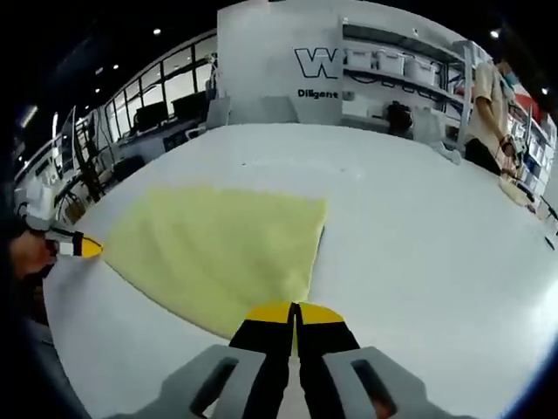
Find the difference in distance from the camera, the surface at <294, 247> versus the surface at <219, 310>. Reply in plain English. Depth difference is 0.053 metres.
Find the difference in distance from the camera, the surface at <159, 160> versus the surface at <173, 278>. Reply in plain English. Depth difference is 0.387 metres.
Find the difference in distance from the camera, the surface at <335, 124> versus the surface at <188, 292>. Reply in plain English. Depth difference is 2.073 metres.
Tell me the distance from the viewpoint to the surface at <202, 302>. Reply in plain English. Close to 0.152 metres.
